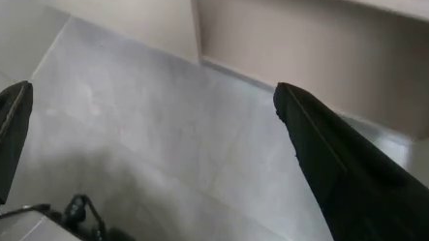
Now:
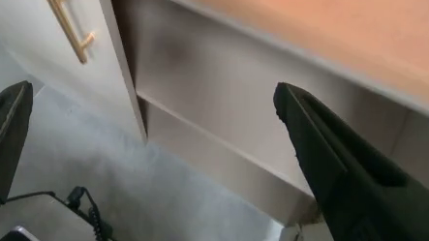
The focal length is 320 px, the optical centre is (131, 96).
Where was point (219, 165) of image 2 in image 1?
[304, 72]
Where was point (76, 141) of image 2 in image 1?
[115, 79]
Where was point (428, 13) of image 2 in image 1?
out of view
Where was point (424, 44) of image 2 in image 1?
out of view
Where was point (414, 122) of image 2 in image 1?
out of view
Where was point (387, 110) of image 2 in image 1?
out of view
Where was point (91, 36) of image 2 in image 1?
out of view
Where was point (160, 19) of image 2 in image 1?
out of view
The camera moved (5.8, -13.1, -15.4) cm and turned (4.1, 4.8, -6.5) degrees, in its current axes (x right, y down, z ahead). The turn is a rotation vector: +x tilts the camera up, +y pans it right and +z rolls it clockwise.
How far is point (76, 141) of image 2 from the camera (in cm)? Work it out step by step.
Match in image 1: (115, 79)
Lens distortion: small
Corrected for the turn = (115, 79) rotated by (-4.1, -4.8, 6.5) degrees = (89, 99)
Parallax in y = 99 - 141 = -42 px
Pixels from centre = 99 - 96 = 3 px
Depth = (focal length × move down - pixels from centre × move ahead) / parallax = (320 × (-13.1) - 3 × (-15.4)) / (-42) = (-4192 - (-46.2)) / (-42) = -4145.8 / (-42) = 98.7 cm
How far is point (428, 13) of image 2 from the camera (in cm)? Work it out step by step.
Match in image 1: out of view, so can't triangulate
Depth ≈ 14.7 cm
